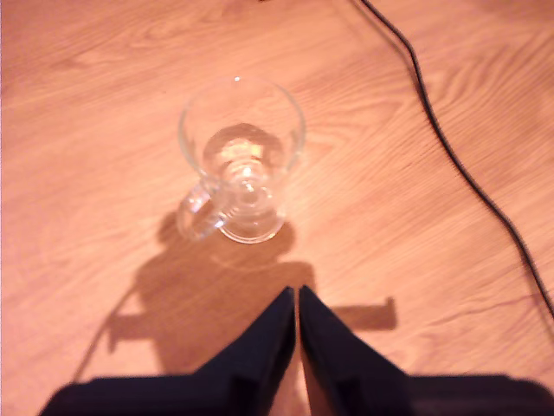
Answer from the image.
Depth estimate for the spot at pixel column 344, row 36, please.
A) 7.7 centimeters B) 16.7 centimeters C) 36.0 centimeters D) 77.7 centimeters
C)
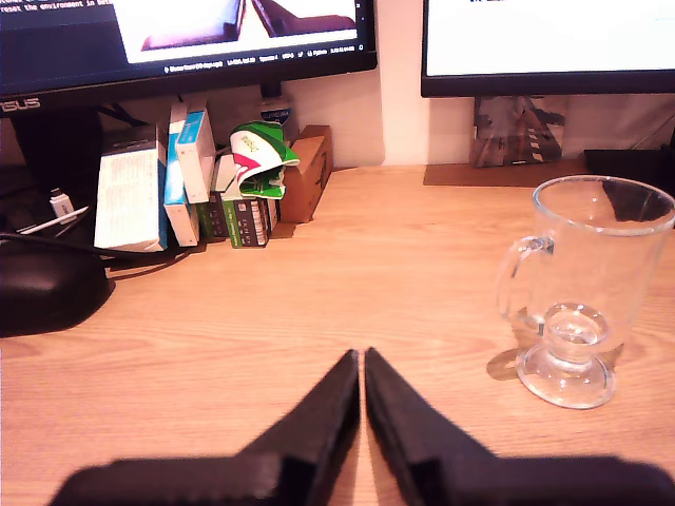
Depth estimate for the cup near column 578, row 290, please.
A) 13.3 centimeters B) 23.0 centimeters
B)
